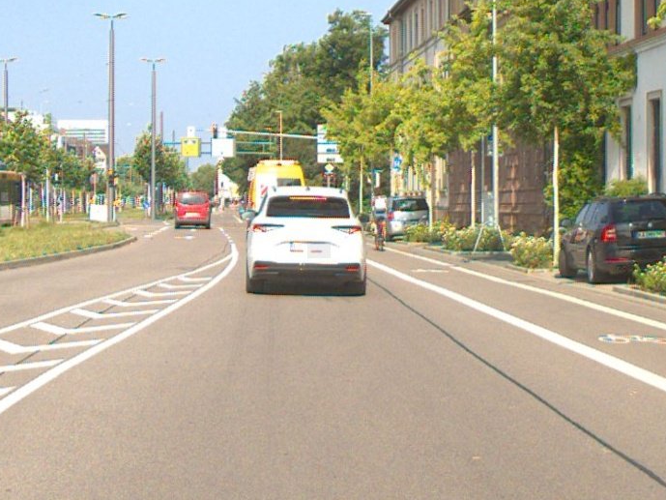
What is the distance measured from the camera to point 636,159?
4170 centimetres

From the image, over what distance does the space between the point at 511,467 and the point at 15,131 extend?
214ft

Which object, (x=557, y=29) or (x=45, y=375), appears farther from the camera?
(x=557, y=29)

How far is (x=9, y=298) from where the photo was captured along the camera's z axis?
2472cm

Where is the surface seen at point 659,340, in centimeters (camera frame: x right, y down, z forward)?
(382, 101, 1844)

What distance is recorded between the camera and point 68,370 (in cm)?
1422

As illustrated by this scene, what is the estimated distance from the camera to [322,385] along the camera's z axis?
13.3 m

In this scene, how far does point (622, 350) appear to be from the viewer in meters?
17.2

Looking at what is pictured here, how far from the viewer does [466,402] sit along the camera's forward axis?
12329 millimetres

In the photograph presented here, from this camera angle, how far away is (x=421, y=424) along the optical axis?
36.4 feet

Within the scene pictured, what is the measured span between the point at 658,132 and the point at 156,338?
24882mm

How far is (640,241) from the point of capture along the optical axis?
26732 millimetres

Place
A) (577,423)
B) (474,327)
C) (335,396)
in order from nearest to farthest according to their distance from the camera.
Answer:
(577,423), (335,396), (474,327)

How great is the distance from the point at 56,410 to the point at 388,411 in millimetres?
2443

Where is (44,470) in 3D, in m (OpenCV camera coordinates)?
(-1.66, 1.21, 8.97)

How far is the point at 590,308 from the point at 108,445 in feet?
50.2

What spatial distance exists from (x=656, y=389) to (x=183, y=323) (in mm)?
8051

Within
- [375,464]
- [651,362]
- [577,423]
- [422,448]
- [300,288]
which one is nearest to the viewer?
[375,464]

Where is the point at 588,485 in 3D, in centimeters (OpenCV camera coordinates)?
(140, 123, 868)

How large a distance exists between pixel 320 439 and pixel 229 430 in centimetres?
70

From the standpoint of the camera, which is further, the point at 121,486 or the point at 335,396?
the point at 335,396

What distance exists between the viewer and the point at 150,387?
1293 cm

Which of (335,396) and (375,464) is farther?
(335,396)
